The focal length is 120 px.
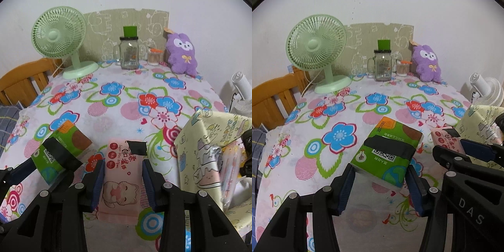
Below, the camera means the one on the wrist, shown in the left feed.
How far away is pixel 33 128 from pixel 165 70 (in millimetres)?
529

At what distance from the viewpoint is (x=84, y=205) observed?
0.059 m

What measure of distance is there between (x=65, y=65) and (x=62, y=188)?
675 mm

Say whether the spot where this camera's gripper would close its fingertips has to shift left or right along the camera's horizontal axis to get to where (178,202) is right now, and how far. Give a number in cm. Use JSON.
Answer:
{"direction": "right", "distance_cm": 3.4}

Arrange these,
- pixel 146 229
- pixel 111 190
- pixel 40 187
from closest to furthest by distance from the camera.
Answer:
pixel 111 190 < pixel 146 229 < pixel 40 187

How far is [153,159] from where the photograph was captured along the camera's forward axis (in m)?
0.201

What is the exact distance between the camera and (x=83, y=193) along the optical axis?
0.069 meters

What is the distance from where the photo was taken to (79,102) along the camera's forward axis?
0.320 metres

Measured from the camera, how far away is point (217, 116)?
13.4 centimetres

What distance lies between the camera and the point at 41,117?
291mm

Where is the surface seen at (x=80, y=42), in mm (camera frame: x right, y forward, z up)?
(-155, 318, 295)

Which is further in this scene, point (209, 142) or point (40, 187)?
point (40, 187)

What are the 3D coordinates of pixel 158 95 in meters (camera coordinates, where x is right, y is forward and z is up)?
(0.093, 0.326, 0.090)

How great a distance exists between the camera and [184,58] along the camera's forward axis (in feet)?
1.273

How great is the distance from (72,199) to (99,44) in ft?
2.050

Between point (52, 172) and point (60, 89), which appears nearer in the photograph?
point (52, 172)

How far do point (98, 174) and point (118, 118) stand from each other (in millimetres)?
187

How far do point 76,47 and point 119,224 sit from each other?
1.634 feet

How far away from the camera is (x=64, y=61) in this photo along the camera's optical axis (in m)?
0.534

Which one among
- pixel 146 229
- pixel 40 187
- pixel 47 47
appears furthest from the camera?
pixel 47 47

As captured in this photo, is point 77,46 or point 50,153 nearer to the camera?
point 50,153

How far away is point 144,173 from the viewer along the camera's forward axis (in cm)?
10.1

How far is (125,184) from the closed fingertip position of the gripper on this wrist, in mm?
26

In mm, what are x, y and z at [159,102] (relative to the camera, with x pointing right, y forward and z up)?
(89, 302, 62)

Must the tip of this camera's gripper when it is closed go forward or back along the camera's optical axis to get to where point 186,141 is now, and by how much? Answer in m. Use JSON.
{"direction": "forward", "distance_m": 0.030}

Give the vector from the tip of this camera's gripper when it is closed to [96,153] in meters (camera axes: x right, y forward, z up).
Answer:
(-0.052, 0.086, -0.007)

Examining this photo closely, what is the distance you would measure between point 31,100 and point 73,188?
0.951 m
